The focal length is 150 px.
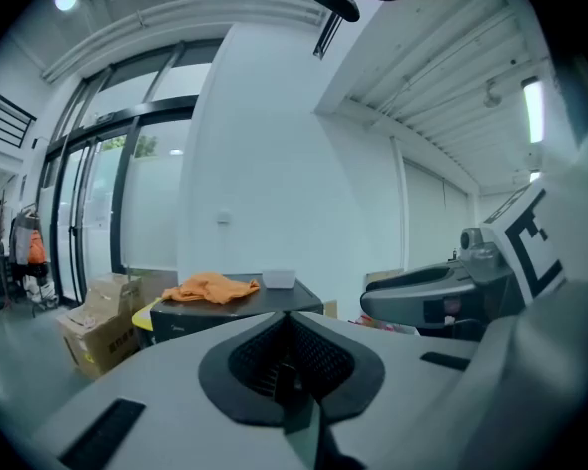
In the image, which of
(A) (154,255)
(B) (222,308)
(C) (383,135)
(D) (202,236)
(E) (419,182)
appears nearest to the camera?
(B) (222,308)

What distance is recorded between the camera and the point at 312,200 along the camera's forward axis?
52.08 inches

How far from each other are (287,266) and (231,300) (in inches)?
30.42

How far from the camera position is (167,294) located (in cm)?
42.5

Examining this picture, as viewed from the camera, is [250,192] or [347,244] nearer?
[250,192]

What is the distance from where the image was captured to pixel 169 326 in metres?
0.342

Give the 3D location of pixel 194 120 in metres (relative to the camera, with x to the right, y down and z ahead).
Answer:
(-0.903, -1.065, 1.026)

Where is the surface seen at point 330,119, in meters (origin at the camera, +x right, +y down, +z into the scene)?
(0.414, -1.264, 1.399)

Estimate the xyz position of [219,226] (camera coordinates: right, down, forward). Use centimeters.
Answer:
(-59.1, -7.2, 111.3)

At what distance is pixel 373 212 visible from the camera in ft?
4.979

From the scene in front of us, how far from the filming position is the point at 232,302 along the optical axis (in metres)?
0.484

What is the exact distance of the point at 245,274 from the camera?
0.877 m

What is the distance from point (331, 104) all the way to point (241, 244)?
159.4cm

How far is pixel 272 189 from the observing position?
1.228 meters

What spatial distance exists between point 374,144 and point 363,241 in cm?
121.9

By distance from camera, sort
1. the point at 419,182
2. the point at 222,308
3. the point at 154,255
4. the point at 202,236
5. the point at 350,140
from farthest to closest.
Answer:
the point at 419,182
the point at 350,140
the point at 154,255
the point at 202,236
the point at 222,308

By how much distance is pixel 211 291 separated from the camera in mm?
472

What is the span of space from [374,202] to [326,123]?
3.254 ft

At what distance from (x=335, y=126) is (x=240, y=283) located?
175.4cm

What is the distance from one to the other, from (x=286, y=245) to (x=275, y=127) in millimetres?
1112

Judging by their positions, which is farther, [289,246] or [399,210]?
[399,210]

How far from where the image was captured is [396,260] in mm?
1611

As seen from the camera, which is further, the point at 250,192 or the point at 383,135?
the point at 383,135
